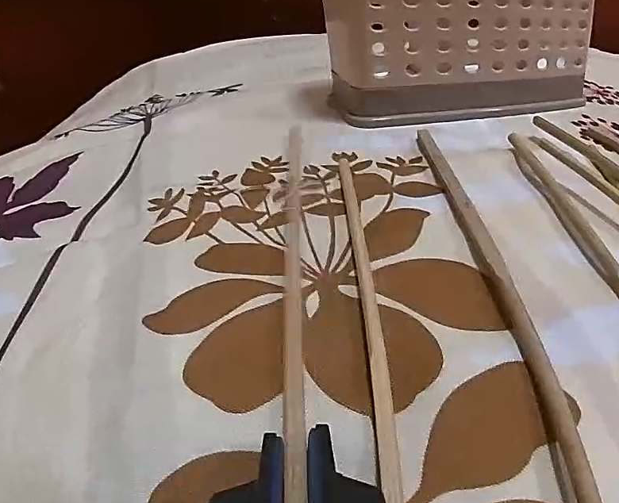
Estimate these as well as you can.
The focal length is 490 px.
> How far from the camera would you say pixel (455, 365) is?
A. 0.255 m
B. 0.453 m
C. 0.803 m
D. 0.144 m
D. 0.144 m
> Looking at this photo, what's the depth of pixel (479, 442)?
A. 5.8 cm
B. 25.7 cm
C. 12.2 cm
C. 12.2 cm
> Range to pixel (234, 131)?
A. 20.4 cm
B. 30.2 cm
B. 30.2 cm
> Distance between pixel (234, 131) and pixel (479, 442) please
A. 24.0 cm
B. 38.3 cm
A. 24.0 cm
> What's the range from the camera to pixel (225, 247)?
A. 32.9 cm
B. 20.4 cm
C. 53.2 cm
B. 20.4 cm
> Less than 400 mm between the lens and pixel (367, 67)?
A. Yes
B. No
A. Yes
